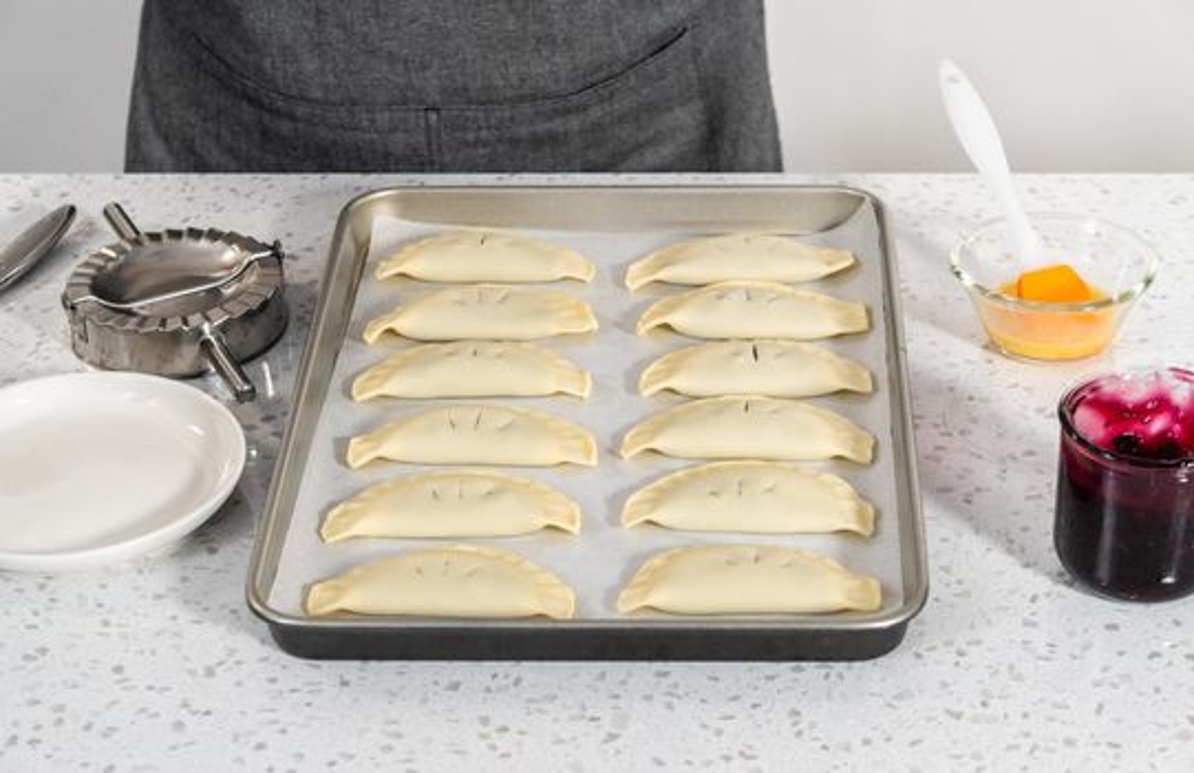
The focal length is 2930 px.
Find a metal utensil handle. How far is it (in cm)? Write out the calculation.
Position in the image: (226, 365)
Opposite edges: (204, 332), (250, 400)
Span in the image = sqrt((250 - 204)**2 + (400 - 332)**2) = 82 px
Physical span ~ 4.6 cm
Depth = focal length * physical span / span in the image = 2930 * 4.6 / 82 = 164.4 cm
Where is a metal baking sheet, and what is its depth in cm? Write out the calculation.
Position in the image: (608, 418)
Opposite edges: (283, 458), (905, 411)
Span in the image = sqrt((905 - 283)**2 + (458 - 411)**2) = 624 px
Physical span ~ 33.6 cm
Depth = focal length * physical span / span in the image = 2930 * 33.6 / 624 = 157.8 cm
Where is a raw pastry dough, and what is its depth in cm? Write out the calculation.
Position in the image: (446, 586)
Opposite edges: (307, 593), (570, 588)
Span in the image = sqrt((570 - 307)**2 + (593 - 588)**2) = 263 px
Physical span ~ 13.0 cm
Depth = focal length * physical span / span in the image = 2930 * 13.0 / 263 = 144.8 cm
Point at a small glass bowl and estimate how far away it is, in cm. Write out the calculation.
Position in the image: (1056, 319)
Opposite edges: (967, 290), (1155, 277)
Span in the image = sqrt((1155 - 967)**2 + (290 - 277)**2) = 188 px
Physical span ~ 10.7 cm
Depth = focal length * physical span / span in the image = 2930 * 10.7 / 188 = 166.8 cm
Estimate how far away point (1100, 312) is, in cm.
161.1
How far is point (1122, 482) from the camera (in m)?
1.43
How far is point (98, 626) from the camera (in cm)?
147.4
